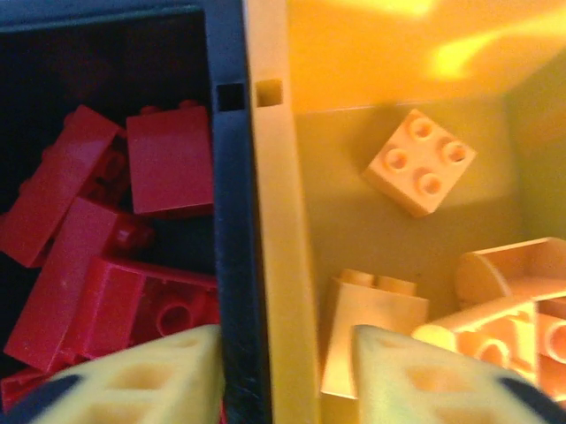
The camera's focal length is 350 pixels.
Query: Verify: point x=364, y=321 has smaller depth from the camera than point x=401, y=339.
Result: no
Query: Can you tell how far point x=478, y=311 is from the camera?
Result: 0.112 m
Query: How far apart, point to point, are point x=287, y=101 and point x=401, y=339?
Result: 0.062 m
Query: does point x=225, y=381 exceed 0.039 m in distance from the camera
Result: yes
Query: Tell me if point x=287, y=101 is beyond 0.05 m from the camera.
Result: yes
